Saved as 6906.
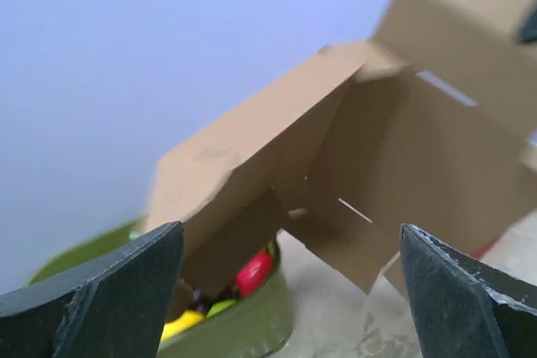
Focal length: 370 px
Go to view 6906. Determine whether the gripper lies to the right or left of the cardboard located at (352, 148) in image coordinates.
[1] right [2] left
[2]
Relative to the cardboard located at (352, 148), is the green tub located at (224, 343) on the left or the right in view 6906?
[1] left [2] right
[1]
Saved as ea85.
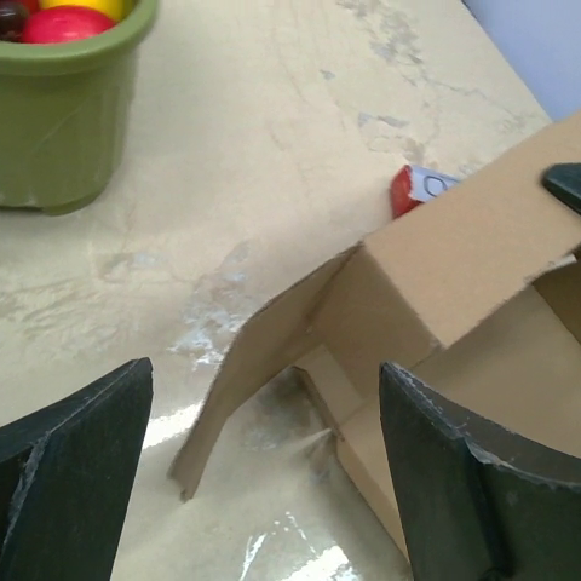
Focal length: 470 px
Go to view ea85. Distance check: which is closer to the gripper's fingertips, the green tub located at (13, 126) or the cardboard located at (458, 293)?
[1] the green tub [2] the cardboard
[2]
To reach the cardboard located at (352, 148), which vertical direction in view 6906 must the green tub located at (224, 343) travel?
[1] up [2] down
[1]
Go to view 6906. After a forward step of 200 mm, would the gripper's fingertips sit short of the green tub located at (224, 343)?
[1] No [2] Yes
[1]
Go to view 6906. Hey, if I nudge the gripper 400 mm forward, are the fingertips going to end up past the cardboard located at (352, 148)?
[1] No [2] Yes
[2]
